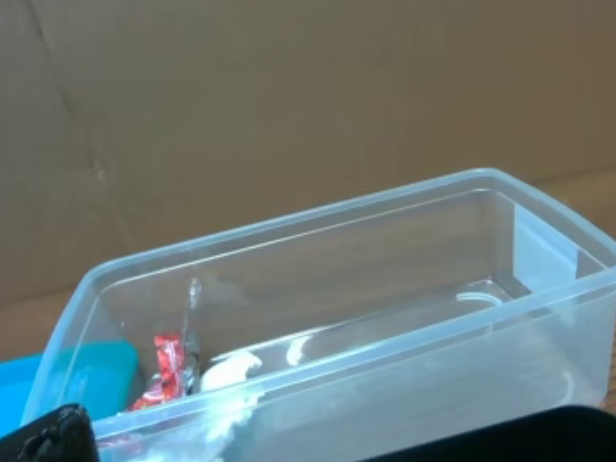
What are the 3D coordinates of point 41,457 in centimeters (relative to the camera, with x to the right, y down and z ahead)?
(-3.7, 3.2, 8.4)

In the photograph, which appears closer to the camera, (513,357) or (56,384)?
(513,357)

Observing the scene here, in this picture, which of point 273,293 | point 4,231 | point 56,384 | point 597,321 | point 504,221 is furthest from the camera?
point 4,231

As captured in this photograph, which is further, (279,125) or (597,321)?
(279,125)

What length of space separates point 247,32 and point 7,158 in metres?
0.264

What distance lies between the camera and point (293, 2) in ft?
1.772

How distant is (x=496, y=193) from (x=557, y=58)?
0.250m

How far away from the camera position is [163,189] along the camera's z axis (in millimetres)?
607

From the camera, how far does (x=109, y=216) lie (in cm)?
61.4

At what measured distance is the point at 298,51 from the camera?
559mm

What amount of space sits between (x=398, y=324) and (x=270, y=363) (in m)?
0.103

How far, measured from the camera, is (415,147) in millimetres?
609

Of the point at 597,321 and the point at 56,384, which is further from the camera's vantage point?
the point at 56,384

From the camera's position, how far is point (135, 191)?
605 mm

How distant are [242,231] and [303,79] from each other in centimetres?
21.1

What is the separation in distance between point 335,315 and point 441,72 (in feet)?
0.936

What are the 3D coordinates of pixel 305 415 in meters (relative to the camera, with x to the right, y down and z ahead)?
(-0.001, 0.089, 0.276)

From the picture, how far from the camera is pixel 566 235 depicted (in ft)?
1.123

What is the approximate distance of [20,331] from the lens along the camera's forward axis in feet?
1.884

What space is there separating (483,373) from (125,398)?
233 mm

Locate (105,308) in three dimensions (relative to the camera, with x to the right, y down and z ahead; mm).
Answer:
(-140, 55, 414)

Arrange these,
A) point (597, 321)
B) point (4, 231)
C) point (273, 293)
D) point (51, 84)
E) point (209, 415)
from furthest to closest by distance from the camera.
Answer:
1. point (4, 231)
2. point (51, 84)
3. point (273, 293)
4. point (597, 321)
5. point (209, 415)

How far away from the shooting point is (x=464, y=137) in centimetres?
60.8
